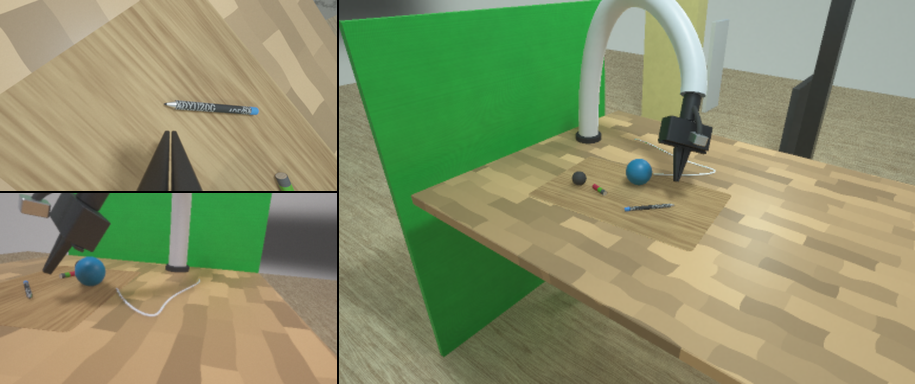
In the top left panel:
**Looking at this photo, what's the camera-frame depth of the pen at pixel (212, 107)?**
about 17.4 centimetres

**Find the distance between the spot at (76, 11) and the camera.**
about 15.3 centimetres

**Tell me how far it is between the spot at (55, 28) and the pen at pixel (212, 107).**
about 18.4 centimetres

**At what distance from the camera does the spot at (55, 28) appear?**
about 14.5 centimetres

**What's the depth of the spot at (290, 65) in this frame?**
about 24.3 centimetres

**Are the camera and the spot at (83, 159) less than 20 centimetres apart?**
yes

